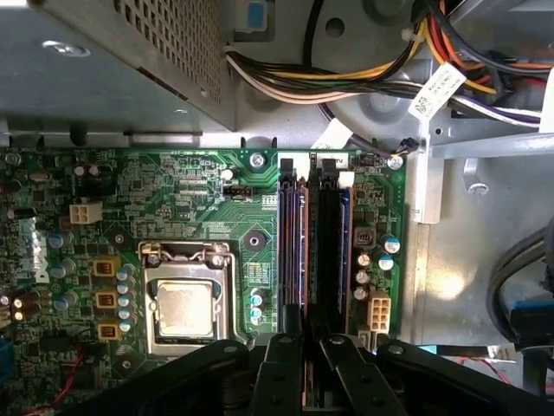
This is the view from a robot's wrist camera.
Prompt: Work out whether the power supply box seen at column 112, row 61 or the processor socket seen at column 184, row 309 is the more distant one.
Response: The processor socket.

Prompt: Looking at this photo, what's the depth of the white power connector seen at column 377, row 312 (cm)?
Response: 18 cm.

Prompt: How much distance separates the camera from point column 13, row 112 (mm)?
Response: 123 mm.

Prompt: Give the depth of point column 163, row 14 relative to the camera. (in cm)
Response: 8 cm.

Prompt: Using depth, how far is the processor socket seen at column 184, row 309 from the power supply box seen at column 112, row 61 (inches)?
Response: 6 in.

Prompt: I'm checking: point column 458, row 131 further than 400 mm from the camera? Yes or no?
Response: No.

